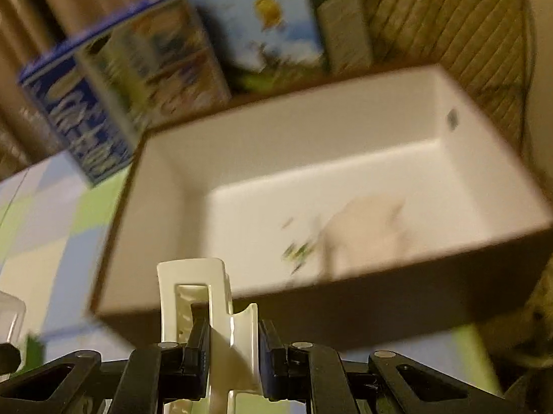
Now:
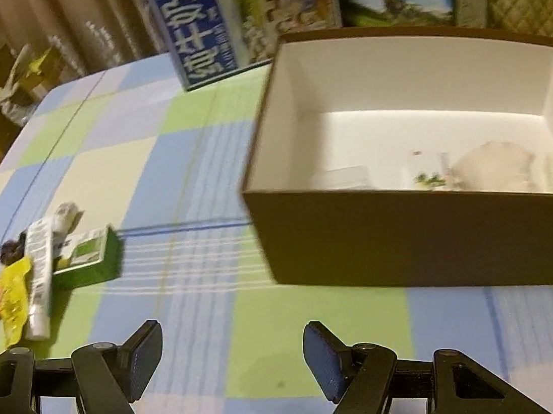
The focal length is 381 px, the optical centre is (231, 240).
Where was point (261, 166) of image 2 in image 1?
[116, 280]
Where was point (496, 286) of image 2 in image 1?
[379, 346]
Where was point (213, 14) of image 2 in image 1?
[98, 110]
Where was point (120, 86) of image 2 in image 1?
[39, 186]
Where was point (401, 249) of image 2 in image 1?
hidden
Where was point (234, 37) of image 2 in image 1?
[123, 128]
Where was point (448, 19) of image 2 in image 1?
[321, 65]
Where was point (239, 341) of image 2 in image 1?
out of view
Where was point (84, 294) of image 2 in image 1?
hidden
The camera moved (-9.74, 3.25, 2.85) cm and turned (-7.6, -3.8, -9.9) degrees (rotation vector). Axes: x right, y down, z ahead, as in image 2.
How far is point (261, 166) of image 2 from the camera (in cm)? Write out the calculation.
In image 1: (116, 280)
Lens distortion: small
With the camera's turn undone = (116, 280) rotated by (7.6, 3.8, 9.9) degrees = (142, 211)
Disparity in x = 142 - 261 = -119 px
Pixels from centre = 142 - 231 = -89 px
Depth = (focal length * move right - pixels from centre * move ahead) / disparity = (381 * (-9.74) - (-89) * 2.85) / (-119) = (-3710.94 - (-253.65)) / (-119) = -3457.29 / (-119) = 29.1 cm
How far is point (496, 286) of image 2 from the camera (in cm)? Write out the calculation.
In image 1: (379, 346)
Lens distortion: too large to triangulate
Estimated depth: about 26.5 cm
